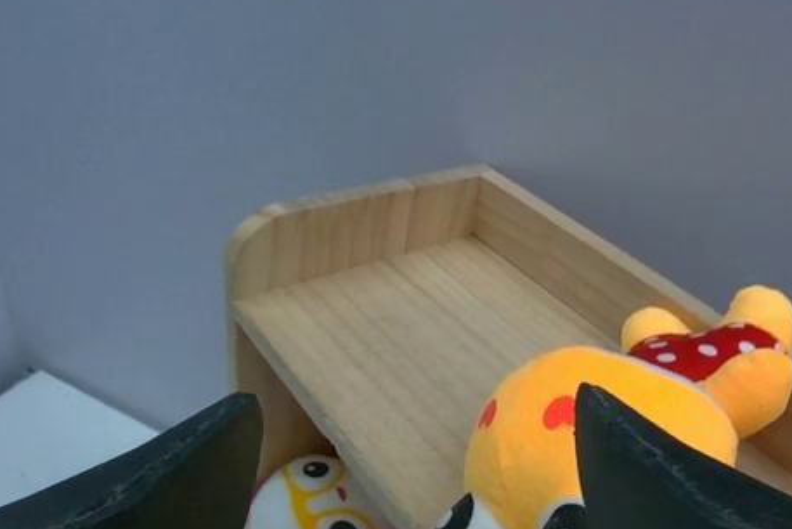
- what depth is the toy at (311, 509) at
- From the viewpoint of this photo, the toy at (311, 509) is 18.1 inches away.
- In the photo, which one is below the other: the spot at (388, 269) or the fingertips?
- The fingertips appear below the spot at (388, 269) in the photo.
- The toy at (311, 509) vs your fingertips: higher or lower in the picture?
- The toy at (311, 509) is lower in the picture.
